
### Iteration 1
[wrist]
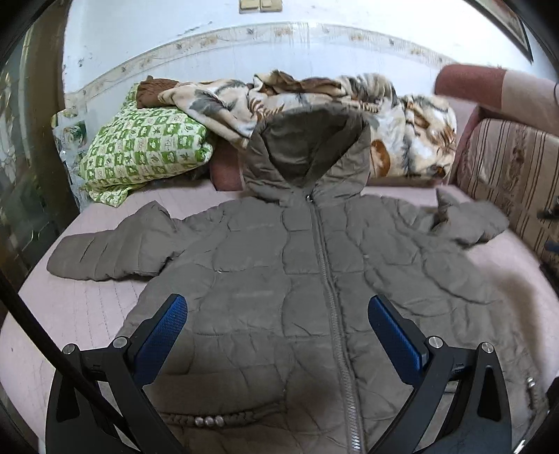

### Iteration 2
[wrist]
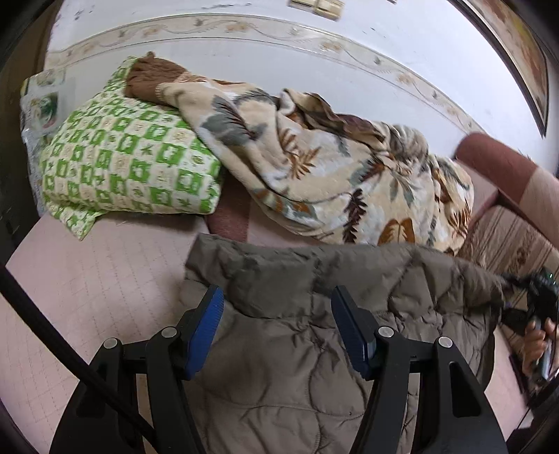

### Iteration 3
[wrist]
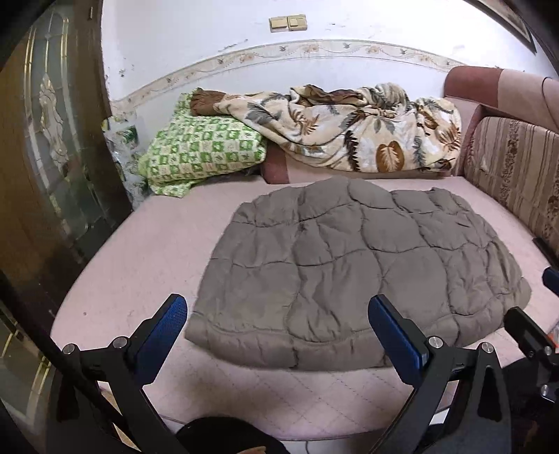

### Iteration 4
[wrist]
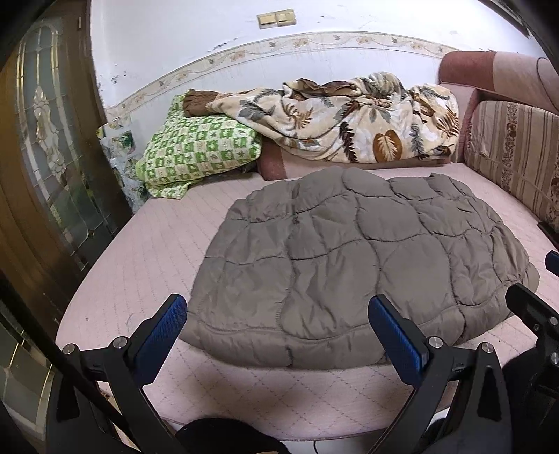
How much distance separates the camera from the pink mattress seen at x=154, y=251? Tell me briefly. Depth: 0.495 m.
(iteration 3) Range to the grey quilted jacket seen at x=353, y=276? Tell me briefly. Somewhere near 0.225 m.
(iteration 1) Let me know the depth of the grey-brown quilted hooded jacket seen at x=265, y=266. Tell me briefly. About 0.274 m.
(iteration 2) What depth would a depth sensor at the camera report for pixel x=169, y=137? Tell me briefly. About 0.312 m from the camera.
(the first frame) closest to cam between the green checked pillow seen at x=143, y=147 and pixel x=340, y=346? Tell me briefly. pixel x=340, y=346
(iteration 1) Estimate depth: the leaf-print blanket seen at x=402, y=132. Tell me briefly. Approximately 0.499 m.
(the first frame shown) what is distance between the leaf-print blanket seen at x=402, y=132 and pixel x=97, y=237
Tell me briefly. Around 0.802 m.
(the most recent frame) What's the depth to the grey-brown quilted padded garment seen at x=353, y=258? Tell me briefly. 0.222 m.
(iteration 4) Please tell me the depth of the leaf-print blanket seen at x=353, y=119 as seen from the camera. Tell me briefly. Depth: 0.647 m.
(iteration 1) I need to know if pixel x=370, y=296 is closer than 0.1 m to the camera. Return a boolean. false
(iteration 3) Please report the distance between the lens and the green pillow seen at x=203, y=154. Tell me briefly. Somewhere near 0.671 m.
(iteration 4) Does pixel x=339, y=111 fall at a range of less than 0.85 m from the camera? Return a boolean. true
